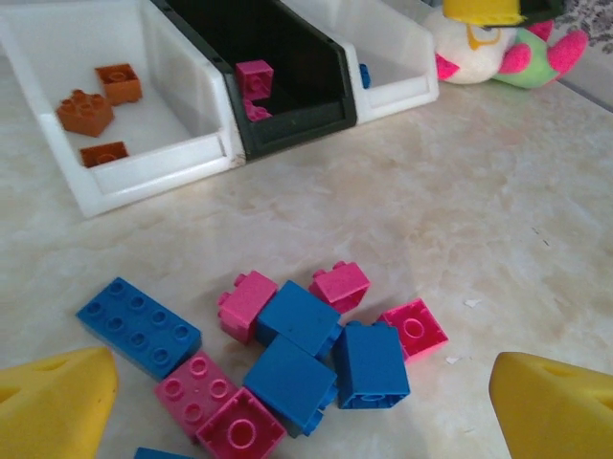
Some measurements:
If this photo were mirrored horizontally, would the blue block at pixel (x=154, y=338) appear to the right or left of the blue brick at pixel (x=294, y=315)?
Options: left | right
right
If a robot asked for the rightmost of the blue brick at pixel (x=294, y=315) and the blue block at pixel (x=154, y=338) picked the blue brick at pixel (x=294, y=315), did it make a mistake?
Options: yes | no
no
